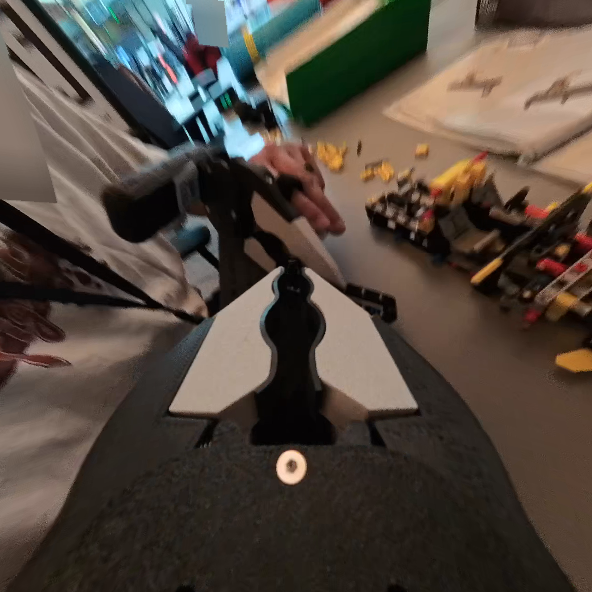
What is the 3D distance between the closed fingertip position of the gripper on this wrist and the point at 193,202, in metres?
0.145

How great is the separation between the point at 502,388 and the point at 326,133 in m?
0.476

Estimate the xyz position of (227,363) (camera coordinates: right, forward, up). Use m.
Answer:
(-0.021, 0.077, -0.021)

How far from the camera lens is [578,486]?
0.133 meters

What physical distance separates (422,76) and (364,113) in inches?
4.29

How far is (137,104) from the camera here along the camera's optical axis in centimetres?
112.2

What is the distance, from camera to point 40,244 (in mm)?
208

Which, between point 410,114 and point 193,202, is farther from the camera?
point 410,114

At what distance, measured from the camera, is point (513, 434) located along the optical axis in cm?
15.4

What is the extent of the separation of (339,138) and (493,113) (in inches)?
8.54

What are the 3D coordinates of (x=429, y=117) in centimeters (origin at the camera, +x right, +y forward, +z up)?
(19.1, 35.4, 25.4)

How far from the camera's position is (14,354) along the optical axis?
177 mm

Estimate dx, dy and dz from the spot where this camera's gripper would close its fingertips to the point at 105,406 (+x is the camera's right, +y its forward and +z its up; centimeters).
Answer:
(-16.1, 5.9, -10.9)

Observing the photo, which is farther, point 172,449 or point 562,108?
point 562,108

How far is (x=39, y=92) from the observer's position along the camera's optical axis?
264 millimetres

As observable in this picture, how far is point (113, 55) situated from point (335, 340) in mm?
5345

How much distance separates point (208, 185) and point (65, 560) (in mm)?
235

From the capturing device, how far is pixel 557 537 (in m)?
0.127

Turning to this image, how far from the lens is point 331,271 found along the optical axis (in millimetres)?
191

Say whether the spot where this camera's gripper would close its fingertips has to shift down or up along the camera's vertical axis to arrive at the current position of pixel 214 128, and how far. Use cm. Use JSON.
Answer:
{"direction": "up", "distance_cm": 97.8}

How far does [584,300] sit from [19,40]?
822mm

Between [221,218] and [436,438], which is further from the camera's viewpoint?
[221,218]

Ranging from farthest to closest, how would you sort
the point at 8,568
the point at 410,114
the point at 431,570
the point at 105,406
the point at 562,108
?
the point at 410,114 → the point at 562,108 → the point at 105,406 → the point at 8,568 → the point at 431,570

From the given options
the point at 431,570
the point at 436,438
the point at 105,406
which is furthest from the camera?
the point at 105,406

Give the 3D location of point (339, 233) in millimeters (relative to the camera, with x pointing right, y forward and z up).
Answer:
(38, 215, 54)

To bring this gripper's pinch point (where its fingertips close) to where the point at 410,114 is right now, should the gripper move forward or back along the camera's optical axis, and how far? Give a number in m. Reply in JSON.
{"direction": "forward", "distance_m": 0.227}

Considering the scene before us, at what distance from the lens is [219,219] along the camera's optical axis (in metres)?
0.239
